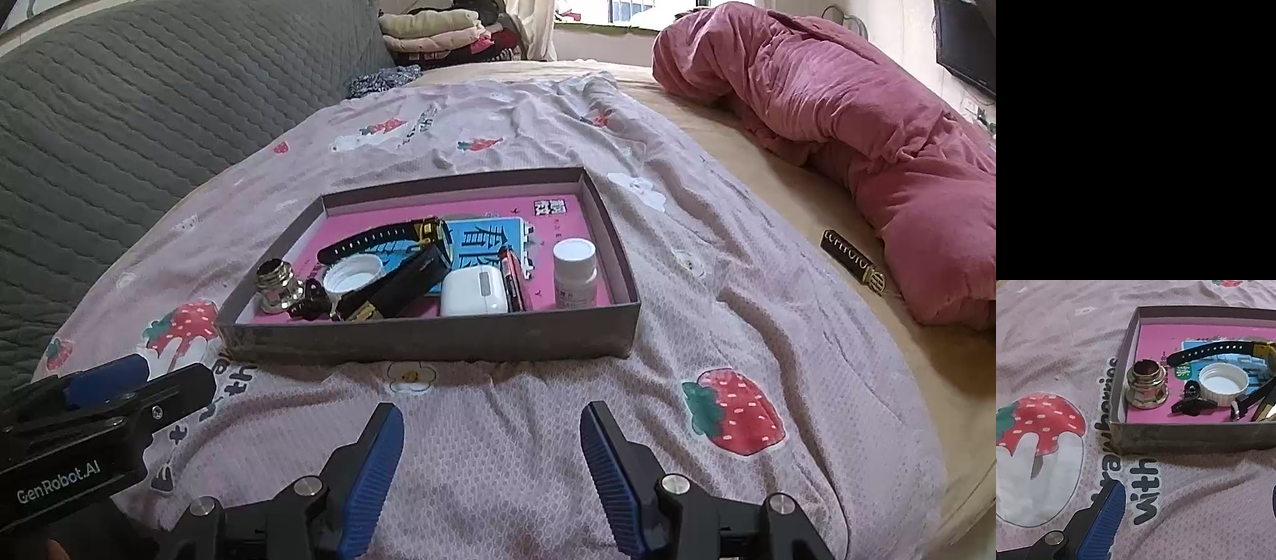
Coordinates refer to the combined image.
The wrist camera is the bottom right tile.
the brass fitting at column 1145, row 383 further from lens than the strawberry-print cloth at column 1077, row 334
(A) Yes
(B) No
(B)

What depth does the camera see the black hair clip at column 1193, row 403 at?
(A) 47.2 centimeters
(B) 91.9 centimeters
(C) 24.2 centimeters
(C)

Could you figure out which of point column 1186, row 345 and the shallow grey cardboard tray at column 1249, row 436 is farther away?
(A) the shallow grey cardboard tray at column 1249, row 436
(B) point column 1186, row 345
(B)

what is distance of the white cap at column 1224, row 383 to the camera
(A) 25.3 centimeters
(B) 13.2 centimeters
(A)

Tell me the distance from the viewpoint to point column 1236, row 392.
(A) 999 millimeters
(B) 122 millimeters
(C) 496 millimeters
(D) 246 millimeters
(D)

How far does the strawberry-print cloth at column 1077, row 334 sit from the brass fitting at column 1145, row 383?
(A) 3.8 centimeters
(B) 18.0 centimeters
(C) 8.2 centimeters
(B)

